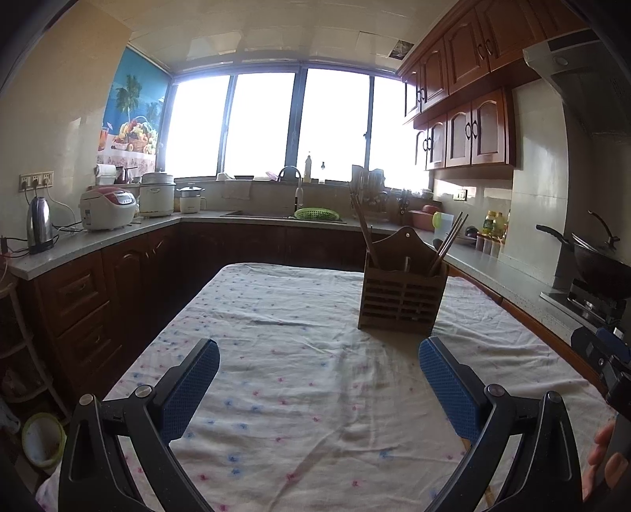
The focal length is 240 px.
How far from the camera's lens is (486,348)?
384 mm

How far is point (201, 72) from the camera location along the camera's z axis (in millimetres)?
1626

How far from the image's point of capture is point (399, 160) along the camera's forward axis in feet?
6.57

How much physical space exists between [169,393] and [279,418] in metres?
0.21

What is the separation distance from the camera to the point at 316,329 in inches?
17.36

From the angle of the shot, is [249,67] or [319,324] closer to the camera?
[319,324]

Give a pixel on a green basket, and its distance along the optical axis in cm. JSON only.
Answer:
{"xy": [316, 214], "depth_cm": 164.6}

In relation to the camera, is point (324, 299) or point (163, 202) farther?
point (163, 202)

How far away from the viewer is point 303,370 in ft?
1.07

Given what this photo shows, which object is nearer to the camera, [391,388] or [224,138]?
[391,388]

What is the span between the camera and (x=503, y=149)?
0.85m

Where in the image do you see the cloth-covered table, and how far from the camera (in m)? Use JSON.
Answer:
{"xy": [300, 378], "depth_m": 0.306}

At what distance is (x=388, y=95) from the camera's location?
1.83m

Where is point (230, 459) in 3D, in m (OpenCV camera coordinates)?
(-0.075, 0.174, 0.171)

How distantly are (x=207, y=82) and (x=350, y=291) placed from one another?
7.662 feet

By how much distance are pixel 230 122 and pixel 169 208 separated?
3.386ft

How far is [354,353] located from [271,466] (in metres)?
0.24

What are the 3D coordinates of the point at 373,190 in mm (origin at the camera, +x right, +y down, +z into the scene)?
(480, -610, 1918)

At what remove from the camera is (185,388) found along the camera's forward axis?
7.3 cm

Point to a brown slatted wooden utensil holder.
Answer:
[400, 292]
